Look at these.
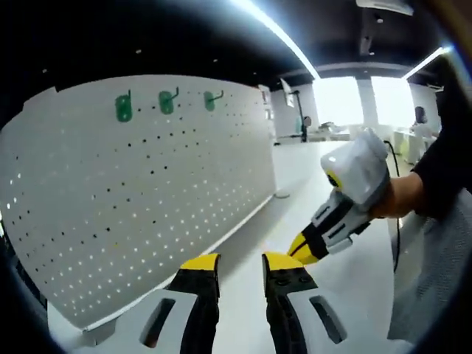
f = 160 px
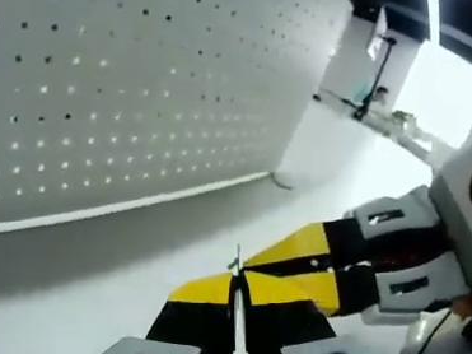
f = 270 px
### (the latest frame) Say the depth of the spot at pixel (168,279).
10.4 inches.

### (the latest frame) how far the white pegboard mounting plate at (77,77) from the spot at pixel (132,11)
Straight line: 2.9 inches.

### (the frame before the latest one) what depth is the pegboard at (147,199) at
Close to 8.5 inches.

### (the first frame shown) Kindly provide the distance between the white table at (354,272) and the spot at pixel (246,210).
approx 12.4 inches

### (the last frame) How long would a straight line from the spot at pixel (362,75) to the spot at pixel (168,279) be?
The distance is about 194.8 inches.

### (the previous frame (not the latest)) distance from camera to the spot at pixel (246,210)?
That's 16.8 inches.

